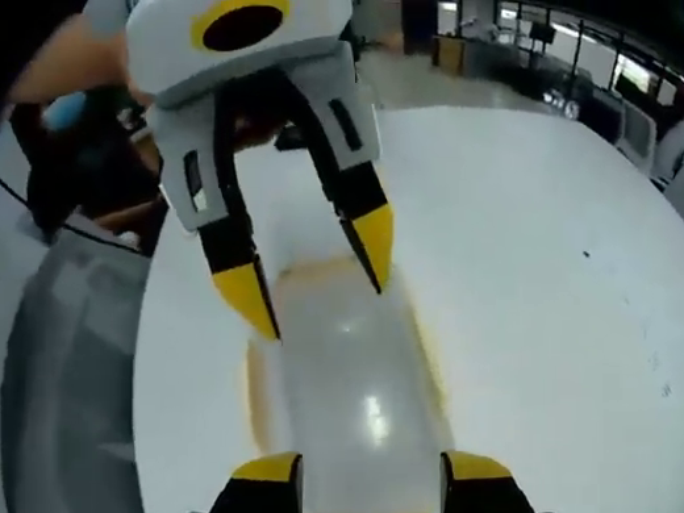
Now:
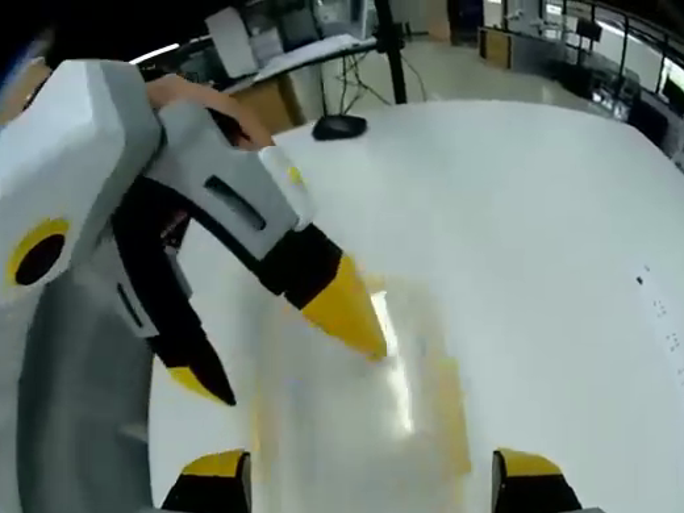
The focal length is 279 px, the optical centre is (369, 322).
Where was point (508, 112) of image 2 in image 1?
[461, 117]
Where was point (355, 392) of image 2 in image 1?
[339, 378]
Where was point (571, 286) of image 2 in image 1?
[527, 268]
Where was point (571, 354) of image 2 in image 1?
[533, 327]
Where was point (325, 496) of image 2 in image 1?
[322, 481]
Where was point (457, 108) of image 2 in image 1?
[412, 116]
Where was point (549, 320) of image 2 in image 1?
[509, 299]
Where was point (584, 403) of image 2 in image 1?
[551, 368]
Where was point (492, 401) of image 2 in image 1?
[466, 374]
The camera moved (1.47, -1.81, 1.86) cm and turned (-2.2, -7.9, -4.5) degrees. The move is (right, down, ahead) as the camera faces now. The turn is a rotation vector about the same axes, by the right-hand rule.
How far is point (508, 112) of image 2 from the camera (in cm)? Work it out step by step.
Same point in image 1: (461, 117)
Lens distortion: too large to triangulate
Estimated depth ≈ 40.0 cm
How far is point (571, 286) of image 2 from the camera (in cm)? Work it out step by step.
Same point in image 1: (527, 268)
Lens distortion: too large to triangulate
Estimated depth ≈ 22.2 cm
